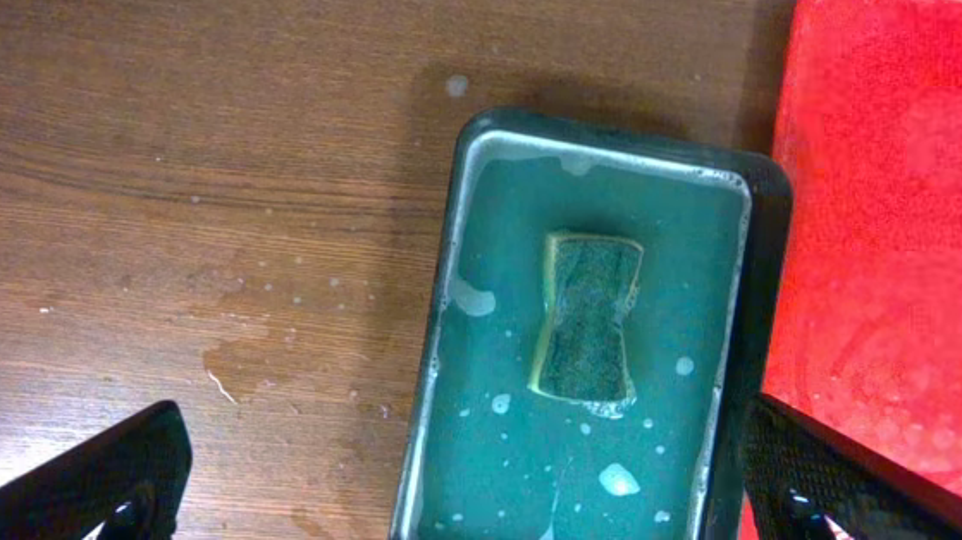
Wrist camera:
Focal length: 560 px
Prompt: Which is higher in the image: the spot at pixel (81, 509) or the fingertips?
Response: the fingertips

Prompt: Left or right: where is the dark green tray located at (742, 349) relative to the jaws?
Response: right

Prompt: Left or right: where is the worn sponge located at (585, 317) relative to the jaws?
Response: right

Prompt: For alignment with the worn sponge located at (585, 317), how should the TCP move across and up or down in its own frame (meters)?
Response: 0.068 m to the right, 0.115 m down

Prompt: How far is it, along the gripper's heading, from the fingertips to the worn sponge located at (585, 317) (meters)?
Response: ~0.199 m

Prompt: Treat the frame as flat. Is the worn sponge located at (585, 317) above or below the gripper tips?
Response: above

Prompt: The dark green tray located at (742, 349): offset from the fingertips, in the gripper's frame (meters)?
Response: 0.161 m to the right, 0.134 m down, 0.193 m forward

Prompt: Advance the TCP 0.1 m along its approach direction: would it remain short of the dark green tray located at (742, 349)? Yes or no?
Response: yes

